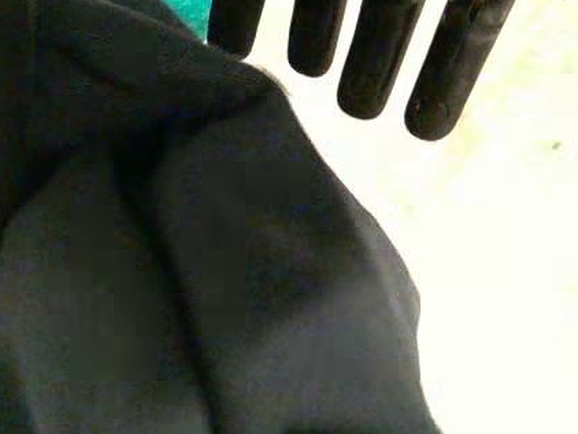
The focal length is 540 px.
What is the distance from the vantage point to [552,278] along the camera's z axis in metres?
0.542

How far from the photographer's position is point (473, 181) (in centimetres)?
57.4

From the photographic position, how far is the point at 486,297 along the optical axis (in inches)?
22.33

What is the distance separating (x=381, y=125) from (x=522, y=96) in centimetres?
14.6

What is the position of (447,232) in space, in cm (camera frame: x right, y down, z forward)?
(16.5, 1.5, 58.8)

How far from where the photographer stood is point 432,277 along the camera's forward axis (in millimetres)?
491

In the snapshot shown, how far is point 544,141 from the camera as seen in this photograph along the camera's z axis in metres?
0.543

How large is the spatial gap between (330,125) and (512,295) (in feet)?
0.880

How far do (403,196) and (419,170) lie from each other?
3.3cm

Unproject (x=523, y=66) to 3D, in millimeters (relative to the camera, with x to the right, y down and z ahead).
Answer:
(234, -151, 550)

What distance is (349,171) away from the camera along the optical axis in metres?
0.602

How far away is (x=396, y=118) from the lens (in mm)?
612

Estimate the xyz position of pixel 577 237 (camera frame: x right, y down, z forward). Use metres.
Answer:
(0.269, 0.018, 0.532)

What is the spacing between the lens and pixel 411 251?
1.663 feet

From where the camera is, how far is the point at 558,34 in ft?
1.756
